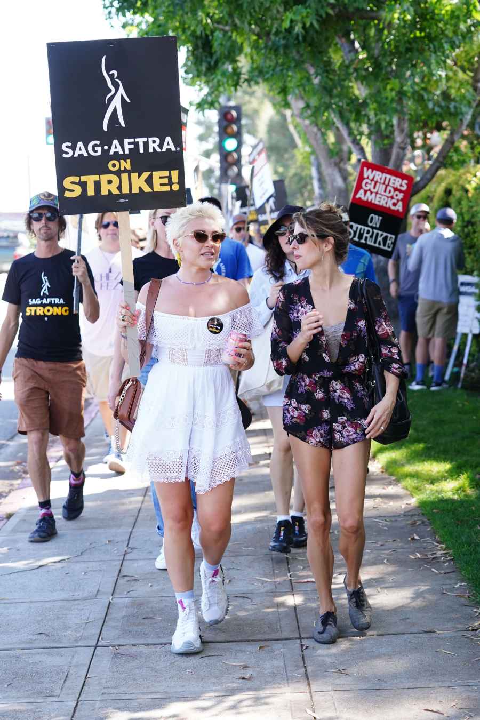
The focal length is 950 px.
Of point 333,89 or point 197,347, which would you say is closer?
point 197,347

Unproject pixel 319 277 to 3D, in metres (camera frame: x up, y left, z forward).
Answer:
(0.40, -0.39, 4.69)

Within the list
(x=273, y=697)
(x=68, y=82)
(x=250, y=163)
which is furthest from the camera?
(x=250, y=163)

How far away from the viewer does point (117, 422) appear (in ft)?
19.3

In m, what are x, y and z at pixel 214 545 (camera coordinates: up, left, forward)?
(-0.92, 0.13, 4.76)

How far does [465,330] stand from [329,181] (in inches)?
313

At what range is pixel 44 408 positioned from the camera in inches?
268

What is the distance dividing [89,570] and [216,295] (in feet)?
6.96

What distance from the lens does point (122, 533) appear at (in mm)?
6699

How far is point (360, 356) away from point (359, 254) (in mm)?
2009

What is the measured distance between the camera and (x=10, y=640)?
15.8ft

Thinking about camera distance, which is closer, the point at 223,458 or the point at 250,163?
the point at 223,458

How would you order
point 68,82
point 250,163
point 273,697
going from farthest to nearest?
point 250,163, point 68,82, point 273,697

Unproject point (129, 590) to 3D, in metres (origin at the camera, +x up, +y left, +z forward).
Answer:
(-1.33, 0.64, 5.49)

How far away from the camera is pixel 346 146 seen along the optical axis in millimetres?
19625

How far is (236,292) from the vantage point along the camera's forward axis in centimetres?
482

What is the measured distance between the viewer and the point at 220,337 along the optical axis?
4672mm

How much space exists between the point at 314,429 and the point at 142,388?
1128 millimetres

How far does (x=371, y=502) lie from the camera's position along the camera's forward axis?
7.23 m

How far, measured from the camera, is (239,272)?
747cm

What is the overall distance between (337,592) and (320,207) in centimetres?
214

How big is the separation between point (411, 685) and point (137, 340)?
205cm

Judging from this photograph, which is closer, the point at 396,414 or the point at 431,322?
the point at 396,414
